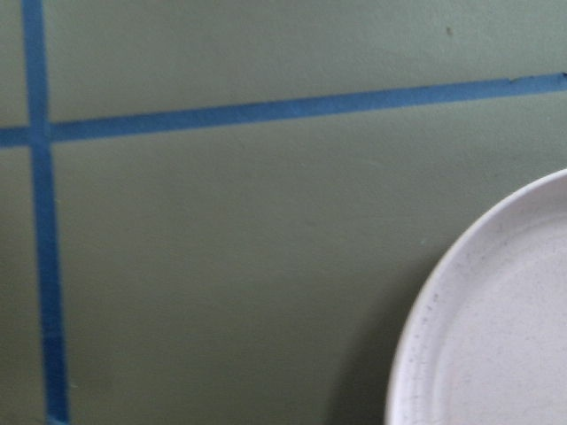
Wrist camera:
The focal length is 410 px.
The depth of the spot at pixel (50, 350) is 184 millimeters.
The depth of the spot at pixel (291, 34) is 206 millimeters.
The depth of the spot at pixel (30, 87) is 195 millimeters.
The depth of the spot at pixel (419, 321) is 177 millimeters.
The depth of the spot at pixel (490, 320) is 195 millimeters.
